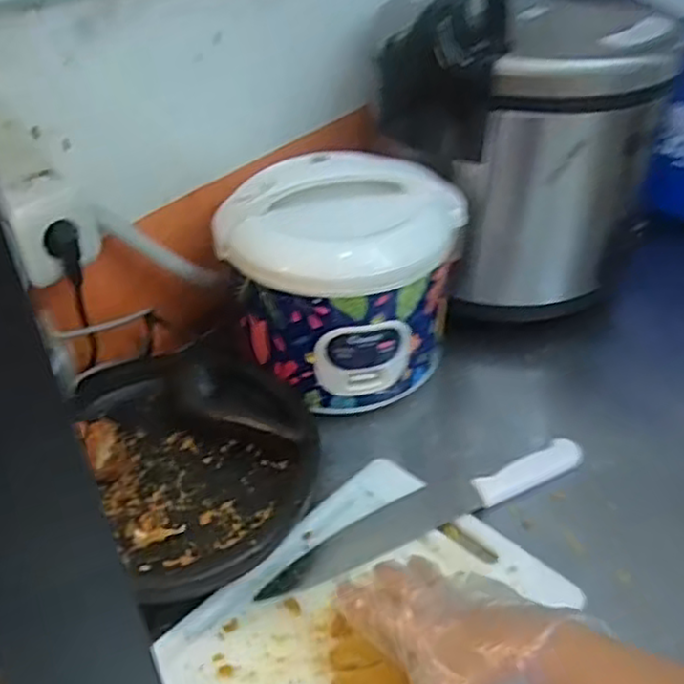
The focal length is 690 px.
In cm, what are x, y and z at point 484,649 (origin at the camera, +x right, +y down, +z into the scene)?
(8.9, 19.0, 42.8)

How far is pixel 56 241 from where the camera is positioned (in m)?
0.61

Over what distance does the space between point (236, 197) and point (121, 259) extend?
15.3 cm

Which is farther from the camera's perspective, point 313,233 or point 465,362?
point 465,362

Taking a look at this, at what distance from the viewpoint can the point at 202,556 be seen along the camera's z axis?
0.60m

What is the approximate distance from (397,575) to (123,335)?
0.43 metres

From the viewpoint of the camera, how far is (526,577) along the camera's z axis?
621 millimetres

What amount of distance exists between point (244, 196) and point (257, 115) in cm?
15.9

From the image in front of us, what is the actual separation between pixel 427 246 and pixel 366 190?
90 mm

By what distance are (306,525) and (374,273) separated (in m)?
0.26

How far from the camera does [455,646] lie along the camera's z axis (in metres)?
0.44

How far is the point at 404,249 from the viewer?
74.0cm

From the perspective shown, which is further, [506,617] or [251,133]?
[251,133]

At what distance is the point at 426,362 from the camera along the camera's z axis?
795 mm

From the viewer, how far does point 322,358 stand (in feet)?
2.36

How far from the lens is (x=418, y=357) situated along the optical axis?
770 millimetres

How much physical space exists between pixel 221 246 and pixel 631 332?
1.983 ft

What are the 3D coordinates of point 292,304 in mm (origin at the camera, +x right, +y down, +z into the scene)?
(-49, -37, 683)

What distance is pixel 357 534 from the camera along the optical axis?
2.196ft

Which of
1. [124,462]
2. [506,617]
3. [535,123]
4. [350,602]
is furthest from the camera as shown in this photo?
[535,123]

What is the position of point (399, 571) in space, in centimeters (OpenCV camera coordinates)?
(4.7, 18.6, 56.0)

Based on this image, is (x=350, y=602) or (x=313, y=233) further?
(x=313, y=233)

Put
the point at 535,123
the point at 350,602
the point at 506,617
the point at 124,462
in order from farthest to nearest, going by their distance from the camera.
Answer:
1. the point at 535,123
2. the point at 124,462
3. the point at 350,602
4. the point at 506,617
